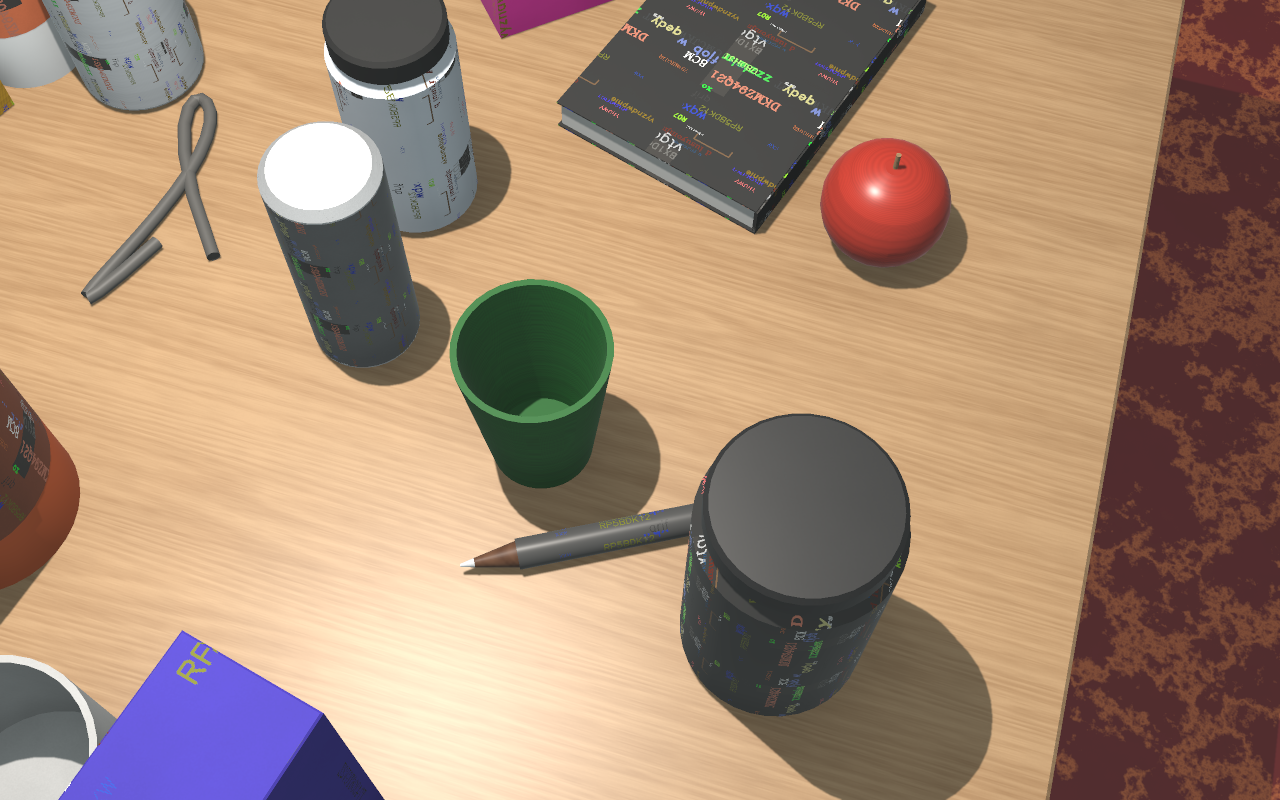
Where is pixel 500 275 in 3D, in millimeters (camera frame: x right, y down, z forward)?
(-72, -64, 740)

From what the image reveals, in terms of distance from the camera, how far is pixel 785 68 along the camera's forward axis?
77.8cm

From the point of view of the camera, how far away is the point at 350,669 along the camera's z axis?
64.5cm

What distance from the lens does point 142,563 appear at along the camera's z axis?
66.7 centimetres

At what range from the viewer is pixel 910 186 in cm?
69.7

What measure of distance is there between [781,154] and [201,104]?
12.38 inches

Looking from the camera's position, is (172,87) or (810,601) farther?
(172,87)

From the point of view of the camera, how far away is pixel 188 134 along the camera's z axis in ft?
2.529

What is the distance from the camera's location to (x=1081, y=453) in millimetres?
698

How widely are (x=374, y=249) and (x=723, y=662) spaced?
233 mm

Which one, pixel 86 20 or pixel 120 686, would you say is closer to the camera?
pixel 120 686

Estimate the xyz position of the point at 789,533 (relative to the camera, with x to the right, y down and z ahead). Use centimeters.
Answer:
(5.4, 4.8, 52.0)

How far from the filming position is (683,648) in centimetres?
64.4

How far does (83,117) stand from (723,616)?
47.2 cm

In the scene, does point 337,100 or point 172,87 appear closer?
point 337,100

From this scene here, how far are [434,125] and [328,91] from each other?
0.475ft

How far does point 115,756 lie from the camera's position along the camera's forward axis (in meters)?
0.482
